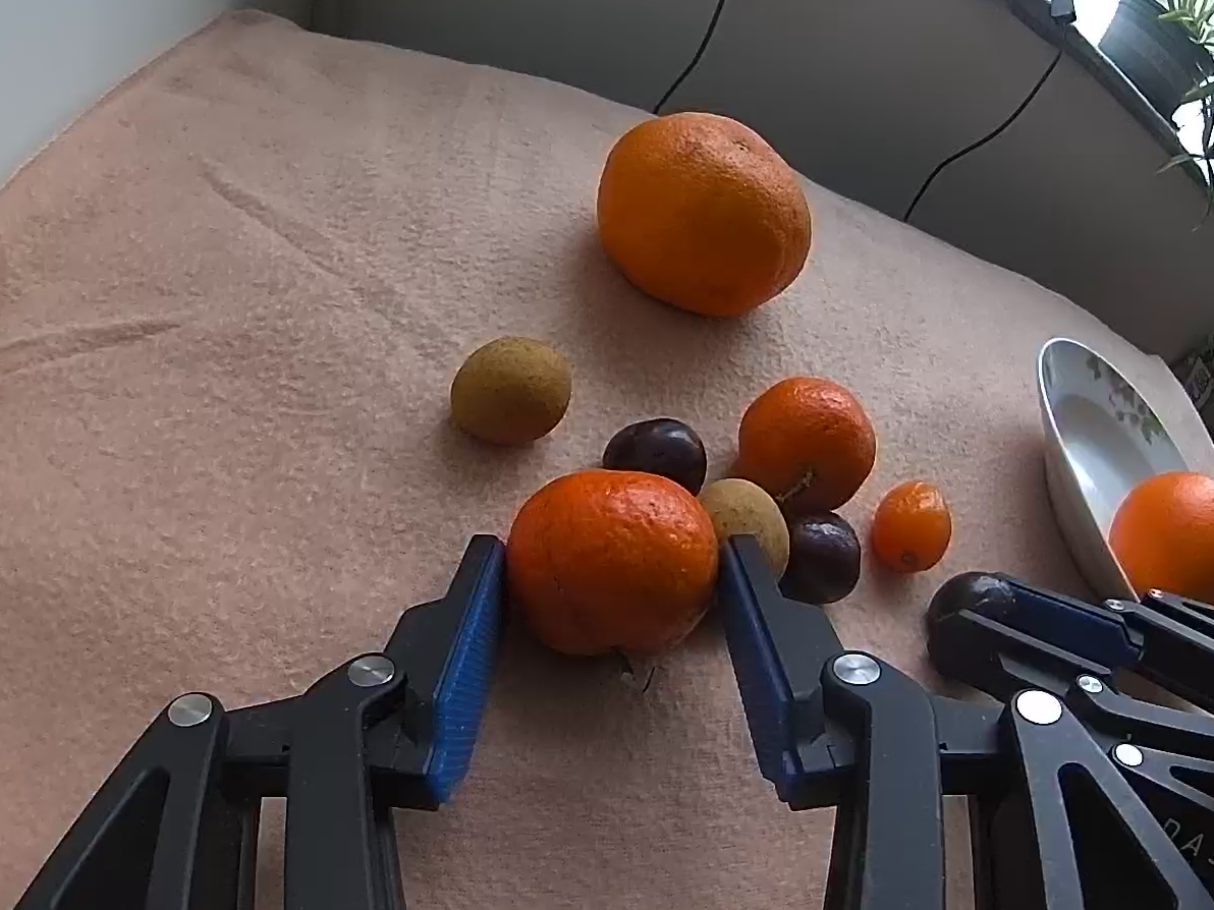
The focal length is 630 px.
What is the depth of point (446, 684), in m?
0.08
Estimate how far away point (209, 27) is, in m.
0.21
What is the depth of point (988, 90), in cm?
39.5
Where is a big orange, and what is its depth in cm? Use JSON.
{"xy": [703, 212], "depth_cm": 17.1}
